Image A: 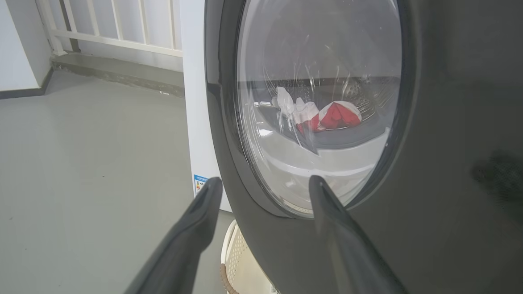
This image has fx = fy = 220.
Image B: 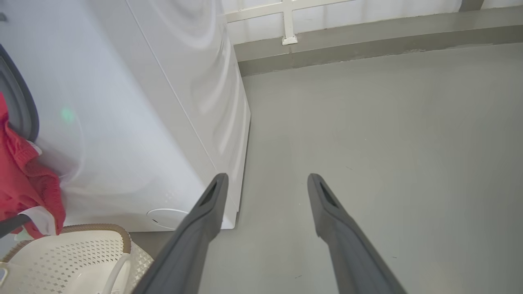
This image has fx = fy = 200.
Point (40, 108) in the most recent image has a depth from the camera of two hundred thirty millimetres.
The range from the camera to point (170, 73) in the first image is one thousand two hundred thirty-seven millimetres.
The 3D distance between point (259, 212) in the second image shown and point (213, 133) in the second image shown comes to two hundred twenty-five millimetres.
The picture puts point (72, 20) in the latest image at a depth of one hundred forty-five millimetres.
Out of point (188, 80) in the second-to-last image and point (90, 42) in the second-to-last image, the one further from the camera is point (90, 42) in the second-to-last image.
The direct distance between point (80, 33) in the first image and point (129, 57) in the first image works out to two hundred thirty-nine millimetres.
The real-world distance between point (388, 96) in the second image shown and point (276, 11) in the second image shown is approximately five hundred seventy-one millimetres.
